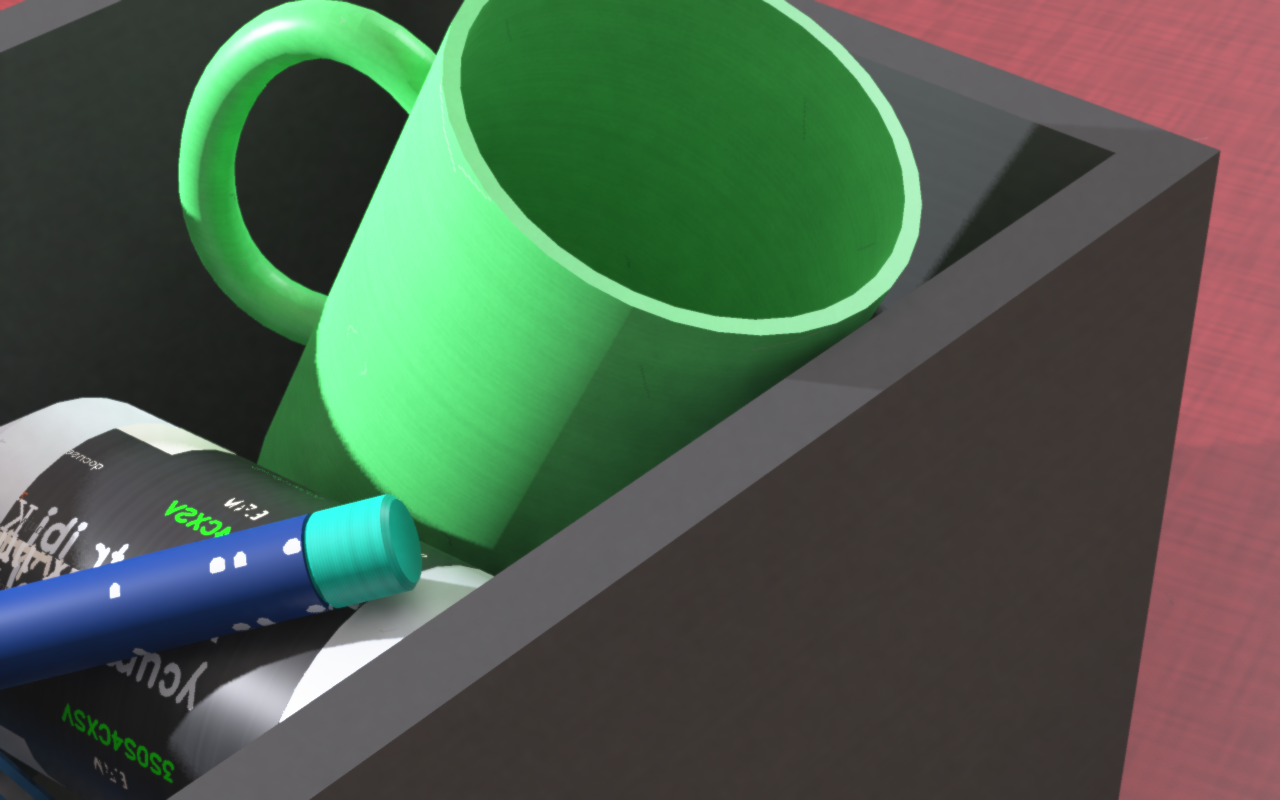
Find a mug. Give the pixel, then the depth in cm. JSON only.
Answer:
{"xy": [507, 324], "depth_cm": 44.7}

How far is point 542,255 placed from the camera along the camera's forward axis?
17.10 inches

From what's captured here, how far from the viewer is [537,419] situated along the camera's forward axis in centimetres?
45.7

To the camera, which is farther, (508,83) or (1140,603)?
(1140,603)

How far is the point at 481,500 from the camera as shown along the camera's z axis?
1.557 feet

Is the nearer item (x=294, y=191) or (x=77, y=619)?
(x=77, y=619)

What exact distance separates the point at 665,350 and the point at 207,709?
89mm

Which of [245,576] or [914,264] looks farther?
[914,264]

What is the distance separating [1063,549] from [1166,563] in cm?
17.9

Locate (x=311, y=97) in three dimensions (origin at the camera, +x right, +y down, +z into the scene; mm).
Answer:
(-69, -63, 596)

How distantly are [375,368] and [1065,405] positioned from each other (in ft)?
0.390

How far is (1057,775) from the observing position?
55.6 centimetres

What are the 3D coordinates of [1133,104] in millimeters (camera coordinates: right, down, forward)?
(153, -91, 884)

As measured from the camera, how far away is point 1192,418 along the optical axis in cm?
73.9

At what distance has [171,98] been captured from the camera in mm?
563

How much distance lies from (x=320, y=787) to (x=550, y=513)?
0.121m

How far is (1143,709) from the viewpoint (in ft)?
2.104

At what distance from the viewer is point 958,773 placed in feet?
1.696
